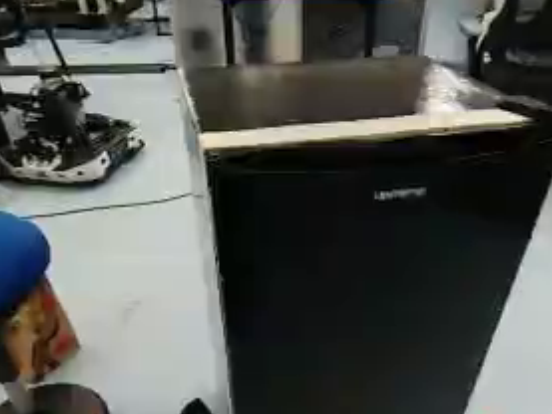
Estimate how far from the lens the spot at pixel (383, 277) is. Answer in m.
0.652
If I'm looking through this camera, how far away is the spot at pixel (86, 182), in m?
2.436
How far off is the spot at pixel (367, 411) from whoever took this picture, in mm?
778
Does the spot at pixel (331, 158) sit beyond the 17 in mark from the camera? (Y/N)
Y.
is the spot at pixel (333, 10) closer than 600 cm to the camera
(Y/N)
Y.
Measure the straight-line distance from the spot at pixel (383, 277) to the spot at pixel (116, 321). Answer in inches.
42.9
